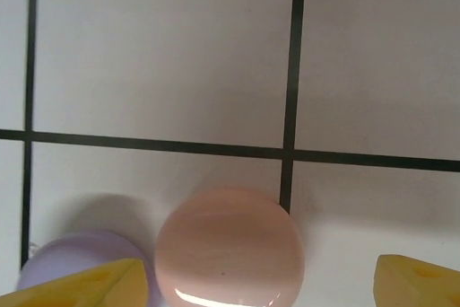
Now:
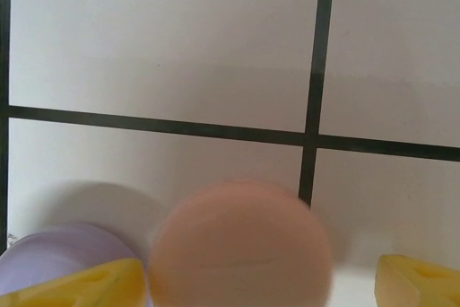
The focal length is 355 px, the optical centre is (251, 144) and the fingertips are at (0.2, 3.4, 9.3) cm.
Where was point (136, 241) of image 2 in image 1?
[144, 244]
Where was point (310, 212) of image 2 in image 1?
[289, 216]
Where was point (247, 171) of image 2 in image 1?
[236, 182]
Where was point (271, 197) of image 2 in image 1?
[255, 202]
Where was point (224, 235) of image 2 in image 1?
[217, 234]
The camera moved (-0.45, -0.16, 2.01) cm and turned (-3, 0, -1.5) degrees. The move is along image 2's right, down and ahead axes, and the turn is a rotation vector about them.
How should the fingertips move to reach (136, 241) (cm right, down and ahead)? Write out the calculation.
In image 1: (144, 244)
Lens distortion: small
With the camera's turn undone = (144, 244) rotated by (3, 0, 1.5) degrees = (143, 221)
Parallax in y = 221 − 241 = -20 px
Pixels from centre = 221 − 144 = 77 px
Depth = (focal length × move down − pixels from centre × move ahead) / parallax = (355 × (-0.16) − 77 × 2.01) / (-20) = (-56.8 − 154.77) / (-20) = -211.57 / (-20) = 10.6 cm
Right of the camera = (x − centre x) × depth / focal length = (136 − 251) × 10.6 / 355 = -3.4 cm
Down from the camera = (y − centre y) × depth / focal length = (241 − 144) × 10.6 / 355 = 2.9 cm
Offset = (right, down, depth) − fingertips = (-3.4, 2.9, 10.6) − (0.2, 3.4, 9.3) = (-3.6, -0.5, 1.3) cm
Would the fingertips close on that exact spot? maybe
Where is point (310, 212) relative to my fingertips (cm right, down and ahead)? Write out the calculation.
In image 1: (289, 216)
Lens distortion: small
With the camera's turn undone = (289, 216) rotated by (3, 0, 1.5) degrees = (287, 198)
Parallax in x = 287 − 310 = -23 px
Pixels from centre = 287 − 251 = 36 px
Depth = (focal length × move right − pixels from centre × move ahead) / parallax = (355 × (-0.45) − 36 × 2.01) / (-23) = (-159.75 − 72.36) / (-23) = -232.11 / (-23) = 10.1 cm
Right of the camera = (x − centre x) × depth / focal length = (310 − 251) × 10.1 / 355 = 1.7 cm
Down from the camera = (y − centre y) × depth / focal length = (212 − 144) × 10.1 / 355 = 1.9 cm
Offset = (right, down, depth) − fingertips = (1.7, 1.9, 10.1) − (0.2, 3.4, 9.3) = (1.5, -1.5, 0.8) cm
Would the fingertips close on that exact spot? maybe
